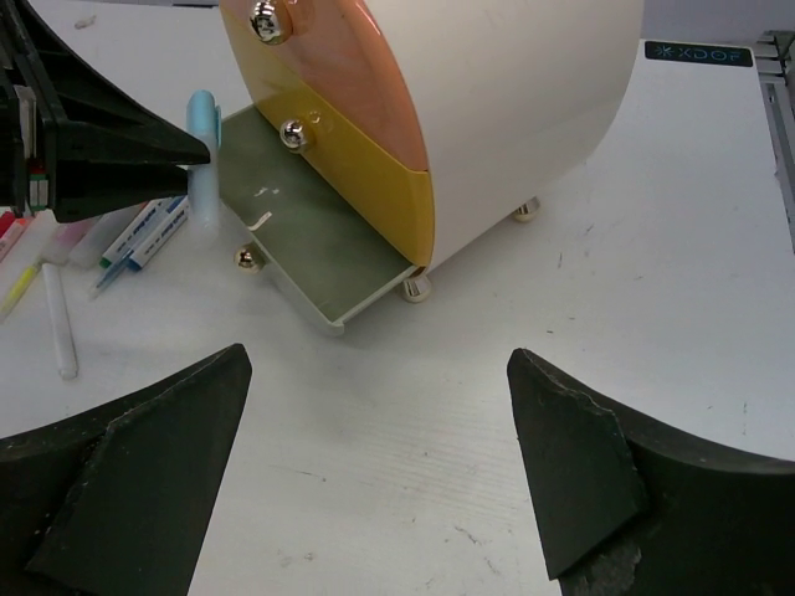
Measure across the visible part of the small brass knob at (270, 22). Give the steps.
Physical size ≈ 2.0 cm
Endpoints: (251, 22), (291, 22)
Size in pixels = 291 − 251 = 40 px
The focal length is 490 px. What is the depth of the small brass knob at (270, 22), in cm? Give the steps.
Depth = focal length × physical size / size in pixels = 490 × 2.0 / 40 = 24.5 cm
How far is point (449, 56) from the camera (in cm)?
21.8
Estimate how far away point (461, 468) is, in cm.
33.4
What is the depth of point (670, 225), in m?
0.42
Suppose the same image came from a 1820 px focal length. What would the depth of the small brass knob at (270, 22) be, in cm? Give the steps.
Depth = focal length × physical size / size in pixels = 1820 × 2.0 / 40 = 91.0 cm
